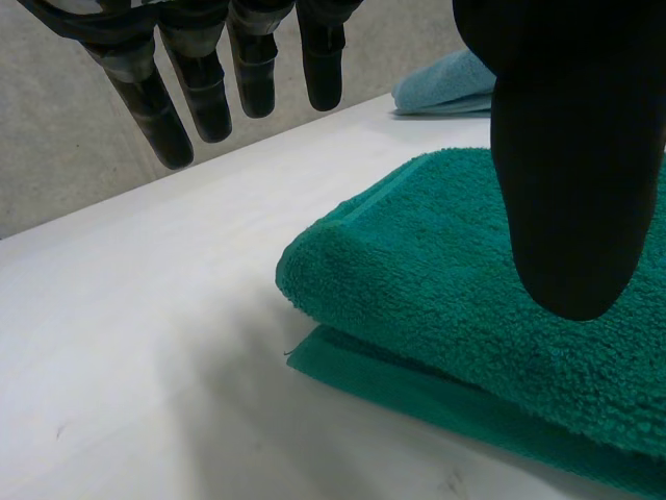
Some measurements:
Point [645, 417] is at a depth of 4.8 inches.
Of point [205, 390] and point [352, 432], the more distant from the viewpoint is point [205, 390].
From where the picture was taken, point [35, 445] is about 7.7 inches away.
